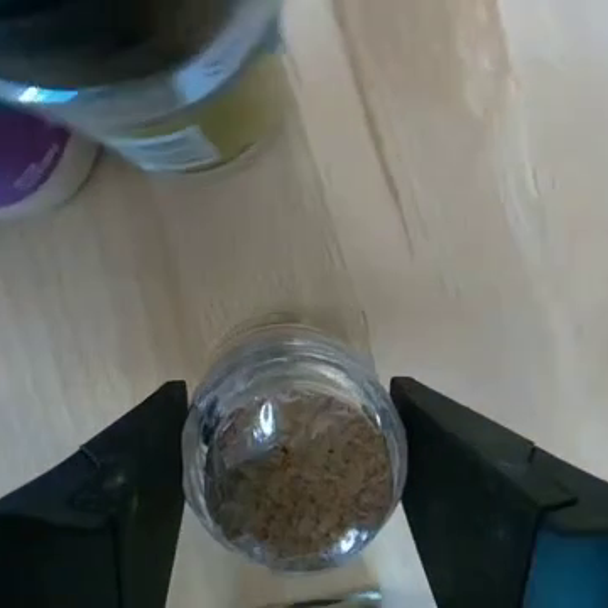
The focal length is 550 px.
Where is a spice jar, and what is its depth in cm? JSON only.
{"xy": [294, 431], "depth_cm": 8.3}
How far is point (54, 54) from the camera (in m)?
0.049
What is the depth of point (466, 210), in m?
0.174
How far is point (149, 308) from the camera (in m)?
0.141
